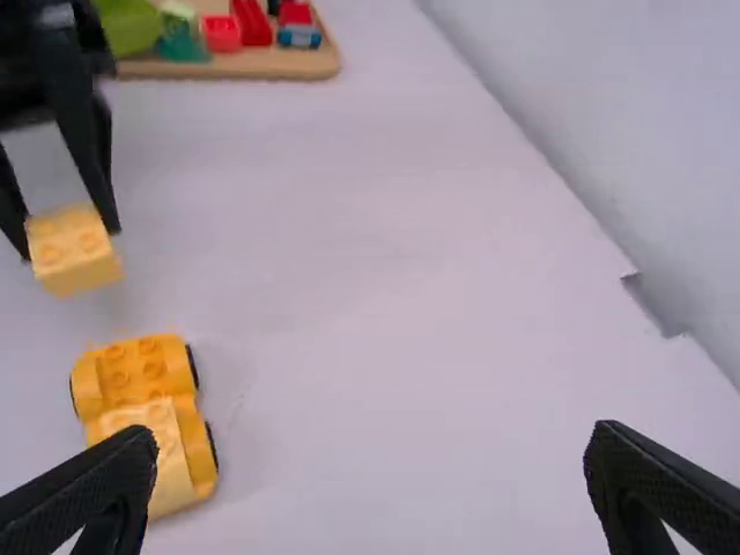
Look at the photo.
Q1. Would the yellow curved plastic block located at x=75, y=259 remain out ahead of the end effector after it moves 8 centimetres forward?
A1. yep

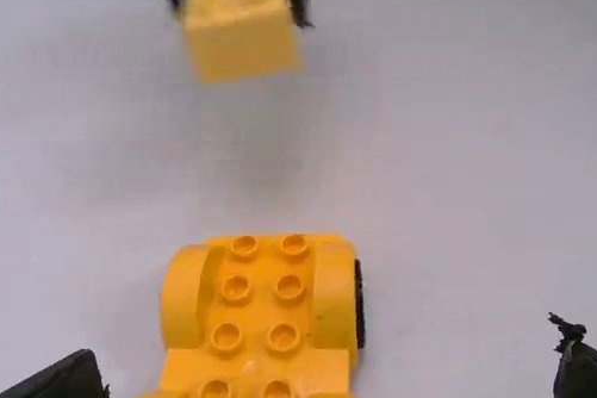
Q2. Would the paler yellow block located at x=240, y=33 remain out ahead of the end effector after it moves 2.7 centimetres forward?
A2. yep

